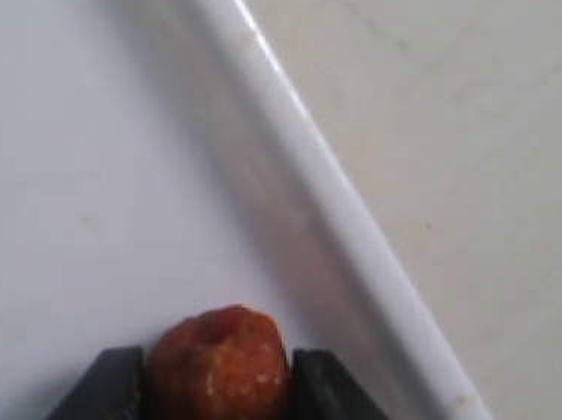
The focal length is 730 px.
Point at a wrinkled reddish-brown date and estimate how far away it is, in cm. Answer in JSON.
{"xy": [215, 371], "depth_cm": 10.4}
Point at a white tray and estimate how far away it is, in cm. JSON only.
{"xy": [17, 99], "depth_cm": 11.8}
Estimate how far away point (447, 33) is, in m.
0.119
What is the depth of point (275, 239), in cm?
12.2
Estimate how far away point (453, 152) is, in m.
0.122
